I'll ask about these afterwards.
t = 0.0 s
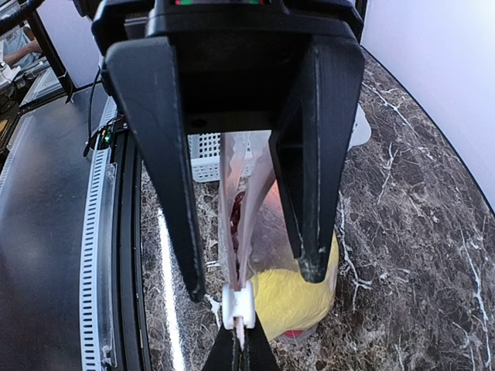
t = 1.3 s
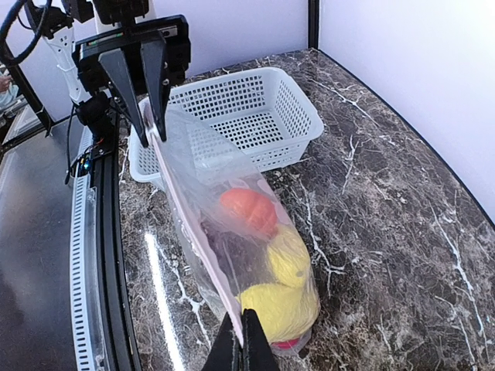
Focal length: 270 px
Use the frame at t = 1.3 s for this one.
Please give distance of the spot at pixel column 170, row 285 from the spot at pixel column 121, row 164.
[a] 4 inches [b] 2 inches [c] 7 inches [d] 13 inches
[d] 13 inches
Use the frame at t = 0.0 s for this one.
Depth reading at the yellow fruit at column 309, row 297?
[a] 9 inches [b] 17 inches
[a] 9 inches
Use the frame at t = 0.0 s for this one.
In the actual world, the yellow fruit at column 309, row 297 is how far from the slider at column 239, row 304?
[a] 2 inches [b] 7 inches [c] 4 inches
[b] 7 inches
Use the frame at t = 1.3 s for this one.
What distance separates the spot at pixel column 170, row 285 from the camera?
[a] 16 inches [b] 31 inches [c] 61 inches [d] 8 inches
[a] 16 inches
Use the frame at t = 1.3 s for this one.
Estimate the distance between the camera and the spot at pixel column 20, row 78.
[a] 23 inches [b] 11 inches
[a] 23 inches
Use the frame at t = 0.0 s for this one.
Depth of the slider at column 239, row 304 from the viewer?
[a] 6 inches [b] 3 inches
[b] 3 inches
